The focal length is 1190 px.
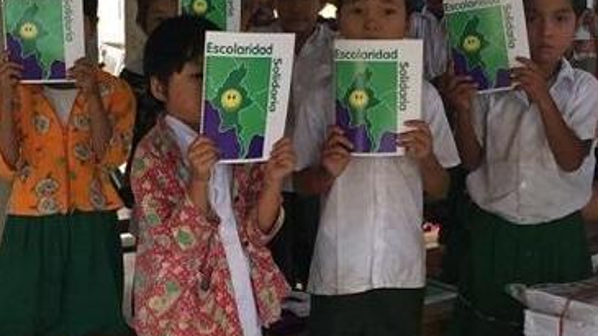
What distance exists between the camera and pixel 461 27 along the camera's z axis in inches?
109

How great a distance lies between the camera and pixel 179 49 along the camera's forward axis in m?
2.36

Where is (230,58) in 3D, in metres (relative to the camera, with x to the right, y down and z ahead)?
(-0.13, -0.20, 2.24)

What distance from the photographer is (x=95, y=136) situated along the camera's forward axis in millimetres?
3108

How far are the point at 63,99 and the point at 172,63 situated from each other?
2.76 ft

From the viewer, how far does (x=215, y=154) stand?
223 centimetres

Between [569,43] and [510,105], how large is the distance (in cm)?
20

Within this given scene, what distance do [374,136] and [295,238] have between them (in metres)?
1.46

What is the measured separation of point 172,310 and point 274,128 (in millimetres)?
404

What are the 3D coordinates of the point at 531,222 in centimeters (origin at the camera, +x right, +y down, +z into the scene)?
(56, 13, 287)

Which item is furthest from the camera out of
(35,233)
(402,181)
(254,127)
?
(35,233)

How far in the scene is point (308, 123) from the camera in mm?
2805

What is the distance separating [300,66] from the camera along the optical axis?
340 centimetres

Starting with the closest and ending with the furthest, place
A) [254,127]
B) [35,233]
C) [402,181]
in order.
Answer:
[254,127]
[402,181]
[35,233]

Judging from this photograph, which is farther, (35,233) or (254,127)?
(35,233)

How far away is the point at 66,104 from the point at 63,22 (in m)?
0.37

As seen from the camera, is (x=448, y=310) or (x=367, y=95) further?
(x=448, y=310)

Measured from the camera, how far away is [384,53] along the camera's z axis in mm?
2473

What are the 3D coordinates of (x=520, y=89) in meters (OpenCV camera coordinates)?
(0.51, -0.18, 2.77)

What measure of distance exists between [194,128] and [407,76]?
1.50 ft

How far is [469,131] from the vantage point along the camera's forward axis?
2.86m

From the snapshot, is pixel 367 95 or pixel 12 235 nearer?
pixel 367 95

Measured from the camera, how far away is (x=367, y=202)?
2.64 meters
